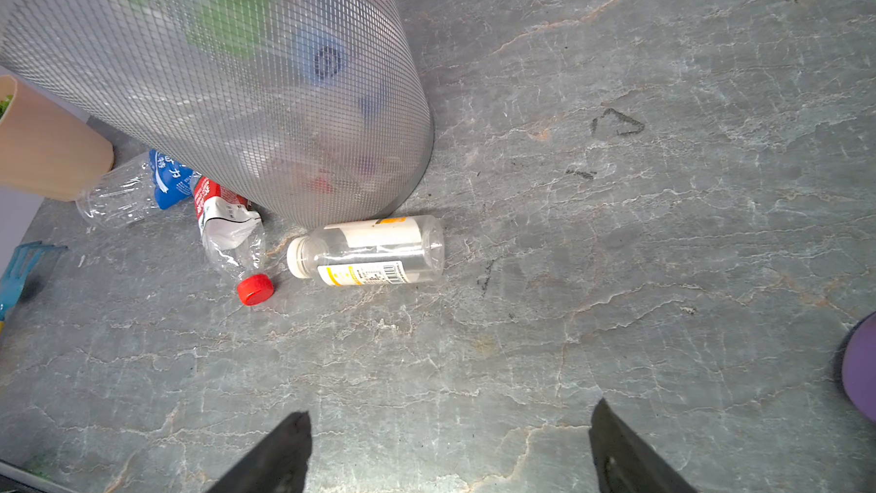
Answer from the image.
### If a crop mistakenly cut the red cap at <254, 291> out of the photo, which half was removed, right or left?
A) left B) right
A)

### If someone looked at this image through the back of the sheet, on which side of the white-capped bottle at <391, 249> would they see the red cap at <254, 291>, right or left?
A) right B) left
A)

